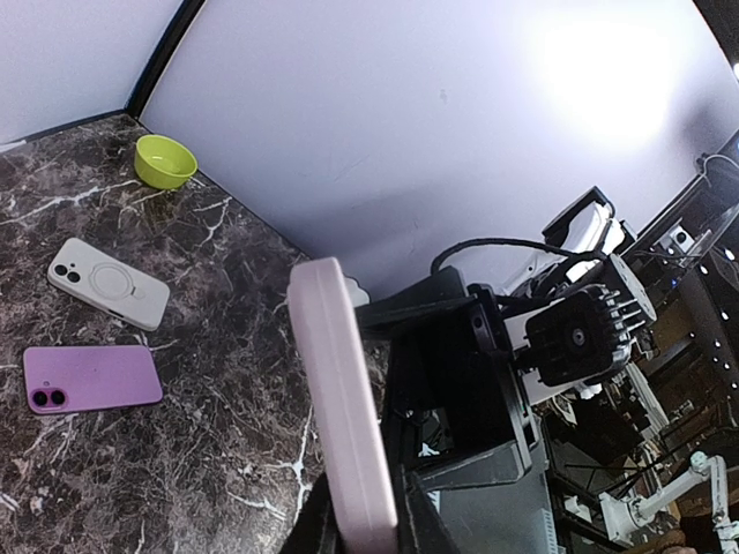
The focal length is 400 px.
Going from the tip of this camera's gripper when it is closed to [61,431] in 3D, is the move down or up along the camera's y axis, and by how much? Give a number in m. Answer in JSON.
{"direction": "down", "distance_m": 0.085}

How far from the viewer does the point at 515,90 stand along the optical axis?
0.626 m

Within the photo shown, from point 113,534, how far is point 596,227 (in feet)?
1.946

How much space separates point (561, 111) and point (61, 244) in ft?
2.703

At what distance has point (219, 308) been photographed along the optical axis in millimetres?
518

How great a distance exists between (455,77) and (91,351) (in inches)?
27.09

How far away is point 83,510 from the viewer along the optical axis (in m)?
0.238

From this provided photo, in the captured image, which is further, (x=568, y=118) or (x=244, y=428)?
(x=568, y=118)

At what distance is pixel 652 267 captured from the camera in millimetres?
689

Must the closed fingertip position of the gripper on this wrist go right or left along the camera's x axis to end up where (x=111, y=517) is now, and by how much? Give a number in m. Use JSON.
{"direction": "left", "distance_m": 0.218}

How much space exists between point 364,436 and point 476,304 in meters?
0.159

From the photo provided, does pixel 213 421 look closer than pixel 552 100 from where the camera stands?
Yes

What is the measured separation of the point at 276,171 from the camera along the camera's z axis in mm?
765

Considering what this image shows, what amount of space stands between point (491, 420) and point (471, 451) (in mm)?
21

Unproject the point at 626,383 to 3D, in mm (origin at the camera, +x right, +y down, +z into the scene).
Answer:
(2880, 1144, 3518)

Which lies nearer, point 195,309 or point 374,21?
point 195,309

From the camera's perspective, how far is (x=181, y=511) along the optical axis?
0.301 metres

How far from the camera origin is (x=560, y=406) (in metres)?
2.881

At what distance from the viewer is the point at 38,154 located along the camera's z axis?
0.436 meters

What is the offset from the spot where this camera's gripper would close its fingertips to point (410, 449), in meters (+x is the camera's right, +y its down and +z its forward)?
(0.075, 0.210, 0.476)

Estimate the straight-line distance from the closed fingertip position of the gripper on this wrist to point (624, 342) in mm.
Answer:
114

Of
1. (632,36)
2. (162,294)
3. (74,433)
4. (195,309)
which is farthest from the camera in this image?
(632,36)

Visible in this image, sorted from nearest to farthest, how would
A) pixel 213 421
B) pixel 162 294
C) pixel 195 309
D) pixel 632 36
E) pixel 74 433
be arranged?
pixel 74 433, pixel 213 421, pixel 162 294, pixel 195 309, pixel 632 36

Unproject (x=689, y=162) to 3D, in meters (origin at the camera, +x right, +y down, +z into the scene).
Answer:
(0.697, -0.245, 0.610)

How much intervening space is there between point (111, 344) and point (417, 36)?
66.6 cm

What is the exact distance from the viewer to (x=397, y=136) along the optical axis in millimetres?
701

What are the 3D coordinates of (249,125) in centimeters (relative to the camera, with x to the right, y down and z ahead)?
(-21.8, -30.3, 72.6)
